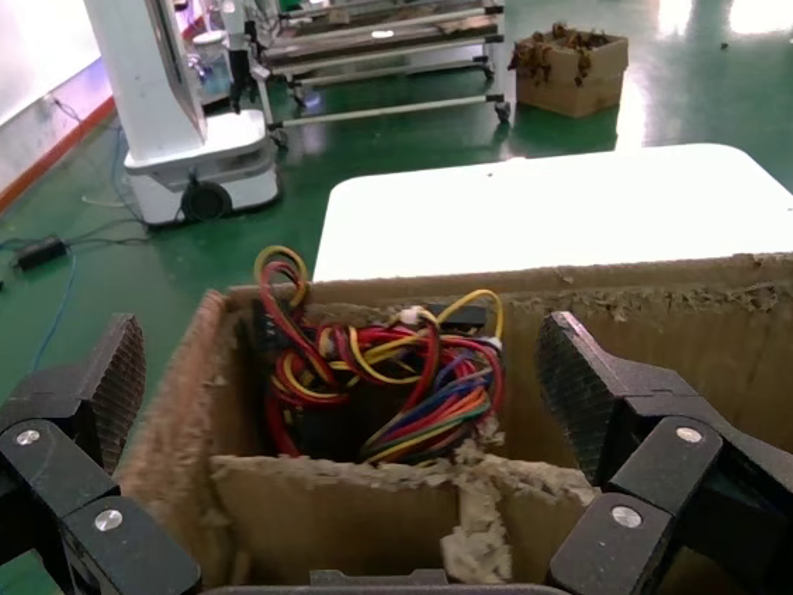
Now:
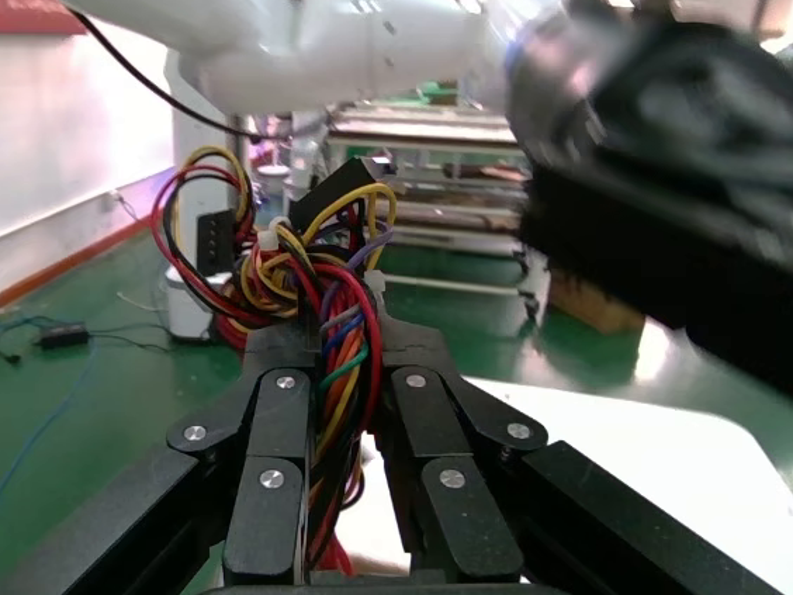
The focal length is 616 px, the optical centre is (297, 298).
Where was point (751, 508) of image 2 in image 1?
[751, 215]
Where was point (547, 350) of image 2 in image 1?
[525, 150]
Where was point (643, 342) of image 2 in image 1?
[619, 118]
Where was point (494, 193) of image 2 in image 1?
out of view
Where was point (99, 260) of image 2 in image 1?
[54, 172]
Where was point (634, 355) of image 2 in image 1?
[614, 128]
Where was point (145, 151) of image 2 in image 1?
[67, 44]
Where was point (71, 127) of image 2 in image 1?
out of view
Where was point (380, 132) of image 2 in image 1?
out of view
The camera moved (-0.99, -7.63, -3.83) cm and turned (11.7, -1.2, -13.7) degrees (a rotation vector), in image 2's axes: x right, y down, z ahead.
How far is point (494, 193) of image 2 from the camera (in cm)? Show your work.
Match in image 1: out of view, so can't triangulate
Depth by eye ≈ 353.4 cm
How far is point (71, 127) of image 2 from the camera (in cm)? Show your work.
Match in image 1: out of view, so can't triangulate
Depth by eye ≈ 336.5 cm
